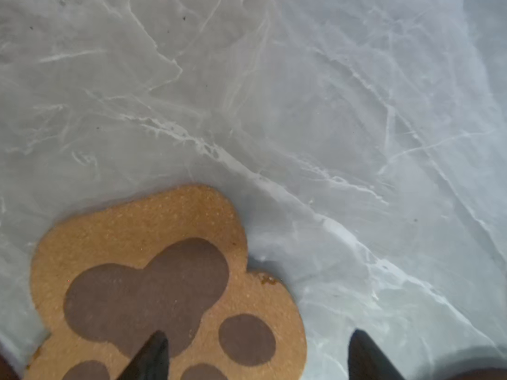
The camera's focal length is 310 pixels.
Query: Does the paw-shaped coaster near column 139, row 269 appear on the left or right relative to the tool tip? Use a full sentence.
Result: To grasp the paw-shaped coaster near column 139, row 269, the jaws have to slide left.
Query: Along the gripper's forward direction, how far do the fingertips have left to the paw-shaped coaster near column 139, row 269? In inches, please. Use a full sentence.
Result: The approach-axis offset between the TCP and the paw-shaped coaster near column 139, row 269 is 1.6 inches.
